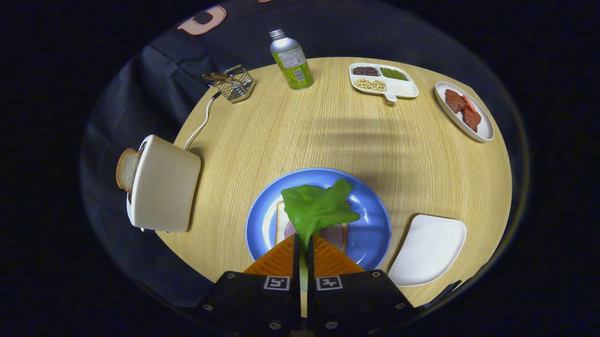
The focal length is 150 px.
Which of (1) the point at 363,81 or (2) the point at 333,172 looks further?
(1) the point at 363,81

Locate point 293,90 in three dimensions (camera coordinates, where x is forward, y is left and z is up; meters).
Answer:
(0.328, 0.025, 0.241)

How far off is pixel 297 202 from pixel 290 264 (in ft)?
0.28

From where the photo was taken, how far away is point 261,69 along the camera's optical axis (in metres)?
0.43

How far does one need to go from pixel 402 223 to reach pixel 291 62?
0.39m

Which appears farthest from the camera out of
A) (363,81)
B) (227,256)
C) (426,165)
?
(363,81)

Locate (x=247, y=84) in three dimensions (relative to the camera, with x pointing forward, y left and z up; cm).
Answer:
(35.6, 16.4, 30.6)

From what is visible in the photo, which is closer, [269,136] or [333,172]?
[333,172]

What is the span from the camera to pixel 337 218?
0.500 ft

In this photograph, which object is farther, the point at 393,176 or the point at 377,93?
the point at 377,93

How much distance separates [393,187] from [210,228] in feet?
1.18

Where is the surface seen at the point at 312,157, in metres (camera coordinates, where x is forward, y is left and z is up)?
(0.256, -0.015, 0.033)

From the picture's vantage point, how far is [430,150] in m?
0.20

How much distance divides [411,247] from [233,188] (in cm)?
33.5

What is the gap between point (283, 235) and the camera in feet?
0.66

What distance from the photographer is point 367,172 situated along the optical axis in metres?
0.22

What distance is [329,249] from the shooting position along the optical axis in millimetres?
110

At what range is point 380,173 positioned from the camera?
21.6 cm

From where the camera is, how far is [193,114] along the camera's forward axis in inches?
18.35

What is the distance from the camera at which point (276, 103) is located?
327 mm

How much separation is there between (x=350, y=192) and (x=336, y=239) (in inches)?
2.95

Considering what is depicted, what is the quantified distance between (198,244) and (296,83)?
1.616ft

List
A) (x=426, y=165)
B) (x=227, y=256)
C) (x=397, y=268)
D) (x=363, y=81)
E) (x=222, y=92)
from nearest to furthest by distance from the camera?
(x=397, y=268), (x=426, y=165), (x=227, y=256), (x=363, y=81), (x=222, y=92)
